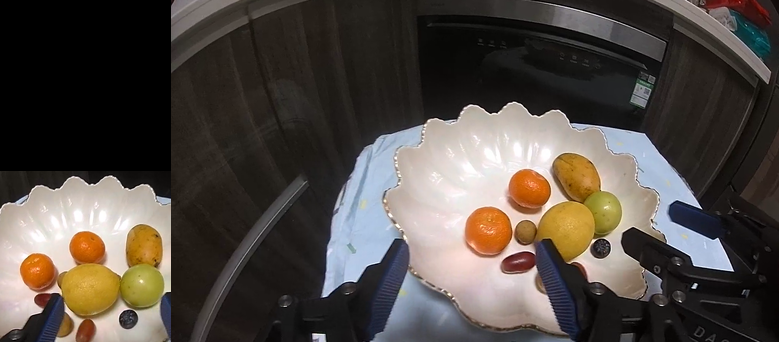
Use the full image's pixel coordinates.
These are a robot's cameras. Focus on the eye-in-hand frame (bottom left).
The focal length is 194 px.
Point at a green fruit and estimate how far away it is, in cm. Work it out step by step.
Pixel: (142, 284)
Endpoints: (119, 286), (164, 286)
Span in pixels = 164 - 119 = 45 px
Actual span ≈ 4.7 cm
Distance = focal length × actual span / span in pixels = 194 × 4.7 / 45 = 20.3 cm
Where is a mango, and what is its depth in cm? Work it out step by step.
Pixel: (144, 245)
Endpoints: (126, 245), (162, 246)
Span in pixels = √((162 - 126)² + (246 - 245)²) = 36 px
Actual span ≈ 4.6 cm
Distance = focal length × actual span / span in pixels = 194 × 4.6 / 36 = 24.8 cm
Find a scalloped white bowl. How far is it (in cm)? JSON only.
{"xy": [84, 205], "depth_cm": 30.4}
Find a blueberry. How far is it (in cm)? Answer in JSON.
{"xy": [129, 318], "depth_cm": 19.0}
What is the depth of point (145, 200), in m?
0.28
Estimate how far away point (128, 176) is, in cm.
57.4
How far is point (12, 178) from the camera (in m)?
0.49
